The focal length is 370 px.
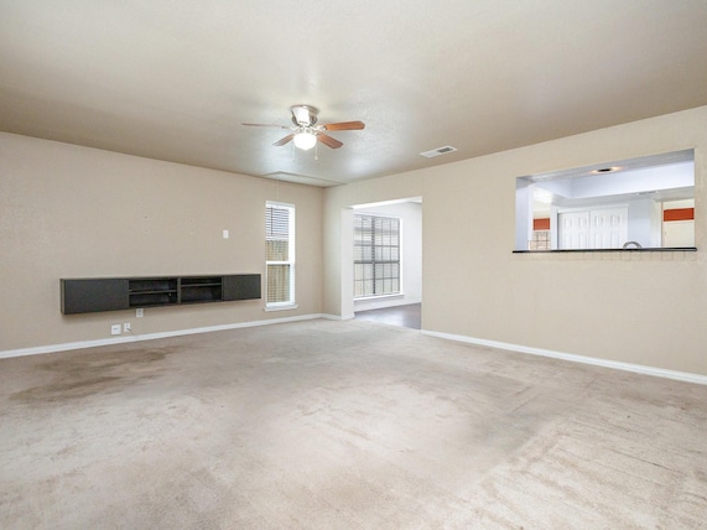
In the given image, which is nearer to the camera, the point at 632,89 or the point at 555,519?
the point at 555,519

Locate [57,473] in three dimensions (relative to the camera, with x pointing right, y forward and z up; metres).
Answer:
(-1.60, 1.94, -1.13)

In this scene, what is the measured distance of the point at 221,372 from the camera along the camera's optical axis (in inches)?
148

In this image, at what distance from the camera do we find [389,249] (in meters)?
9.14

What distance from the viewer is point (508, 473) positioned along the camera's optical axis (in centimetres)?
202

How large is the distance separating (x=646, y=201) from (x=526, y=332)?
3524mm

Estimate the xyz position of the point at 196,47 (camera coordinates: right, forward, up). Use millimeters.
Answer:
(-1069, 2458, 1474)

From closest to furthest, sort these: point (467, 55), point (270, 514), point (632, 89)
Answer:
point (270, 514), point (467, 55), point (632, 89)

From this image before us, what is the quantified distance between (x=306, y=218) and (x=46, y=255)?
13.4 feet

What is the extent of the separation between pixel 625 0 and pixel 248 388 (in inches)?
149

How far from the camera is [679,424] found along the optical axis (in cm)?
268

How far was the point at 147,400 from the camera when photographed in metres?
2.98

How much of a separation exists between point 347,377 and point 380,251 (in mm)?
5524

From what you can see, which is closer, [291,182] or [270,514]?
[270,514]

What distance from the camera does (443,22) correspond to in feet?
7.37

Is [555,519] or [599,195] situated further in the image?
[599,195]

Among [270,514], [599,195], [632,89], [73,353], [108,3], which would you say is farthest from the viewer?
[599,195]

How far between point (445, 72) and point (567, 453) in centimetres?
273

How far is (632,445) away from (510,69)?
2.71m

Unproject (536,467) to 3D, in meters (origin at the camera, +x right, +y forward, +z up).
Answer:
(1.02, 2.09, -1.13)

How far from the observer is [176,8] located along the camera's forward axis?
207 centimetres

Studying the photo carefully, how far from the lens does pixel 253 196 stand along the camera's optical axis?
639 cm

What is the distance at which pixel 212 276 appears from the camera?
5695mm
